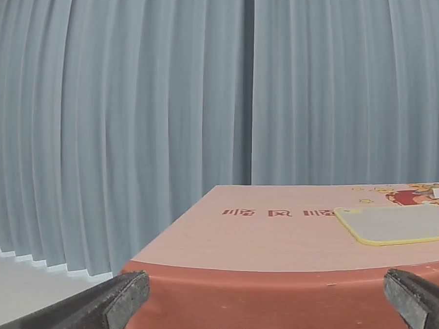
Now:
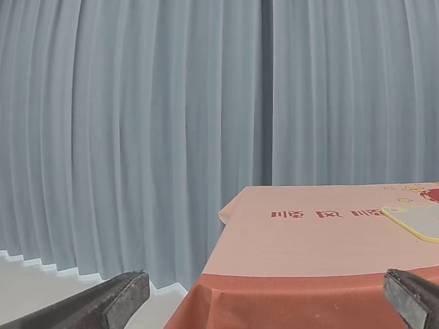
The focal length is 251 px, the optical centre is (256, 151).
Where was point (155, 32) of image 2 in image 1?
[141, 34]
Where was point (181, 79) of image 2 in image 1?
[165, 80]
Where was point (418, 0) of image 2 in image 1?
[403, 0]
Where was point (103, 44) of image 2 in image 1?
[91, 45]
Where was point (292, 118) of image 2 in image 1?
[272, 119]
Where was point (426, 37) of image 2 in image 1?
[410, 37]
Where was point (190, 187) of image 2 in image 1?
[173, 185]
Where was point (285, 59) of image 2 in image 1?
[266, 60]
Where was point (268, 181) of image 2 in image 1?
[248, 181]
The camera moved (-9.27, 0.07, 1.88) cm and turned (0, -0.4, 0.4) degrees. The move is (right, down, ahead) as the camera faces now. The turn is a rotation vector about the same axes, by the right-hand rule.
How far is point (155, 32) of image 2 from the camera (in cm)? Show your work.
Same point in image 1: (141, 34)
Lens distortion: too large to triangulate
Estimated depth ~ 126.4 cm
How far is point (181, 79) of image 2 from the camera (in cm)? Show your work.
Same point in image 1: (165, 80)
Lens distortion: too large to triangulate
Estimated depth ~ 127.5 cm
